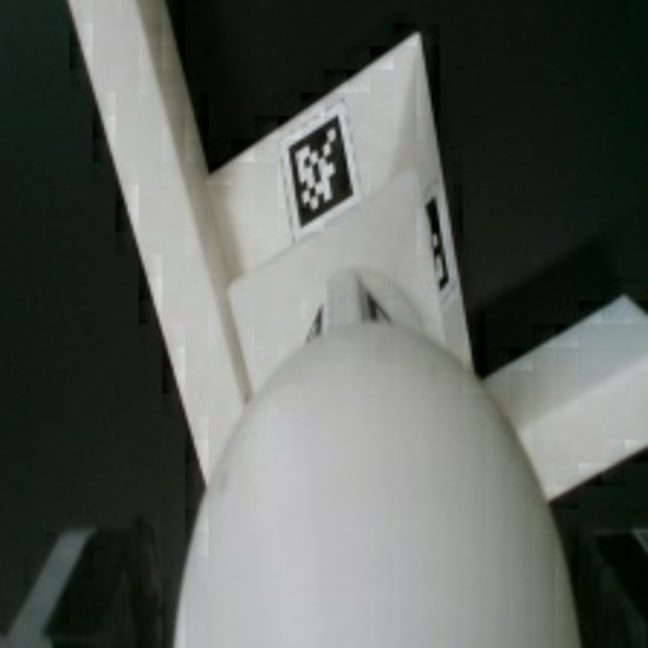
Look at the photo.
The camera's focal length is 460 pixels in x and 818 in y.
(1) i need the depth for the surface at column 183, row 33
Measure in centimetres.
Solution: 17.5
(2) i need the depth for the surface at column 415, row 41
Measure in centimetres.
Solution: 16.7
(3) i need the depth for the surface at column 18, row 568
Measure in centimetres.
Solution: 21.7
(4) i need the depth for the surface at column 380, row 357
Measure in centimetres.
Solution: 6.1
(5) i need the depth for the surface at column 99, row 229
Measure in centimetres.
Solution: 18.9
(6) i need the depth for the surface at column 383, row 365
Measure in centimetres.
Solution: 6.1
